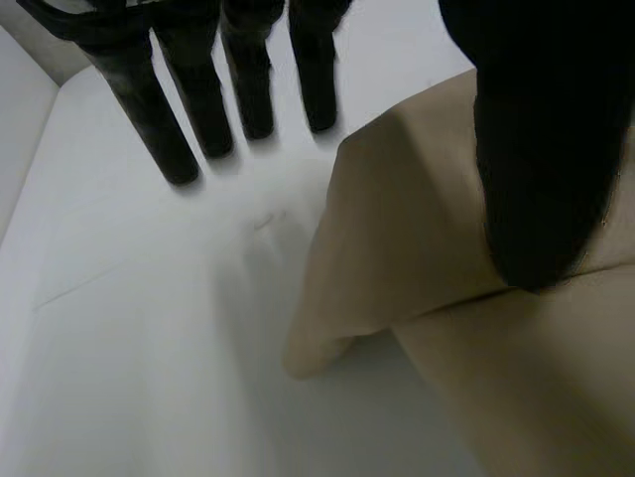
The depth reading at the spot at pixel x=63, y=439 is 11.2 in.
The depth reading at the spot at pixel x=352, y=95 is 16.3 in.
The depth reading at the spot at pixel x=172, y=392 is 11.3 in.
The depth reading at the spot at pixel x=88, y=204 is 16.6 in.
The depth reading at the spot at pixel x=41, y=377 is 12.6 in.
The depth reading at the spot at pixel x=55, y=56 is 24.8 in.
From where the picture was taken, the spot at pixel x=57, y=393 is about 12.1 in away.
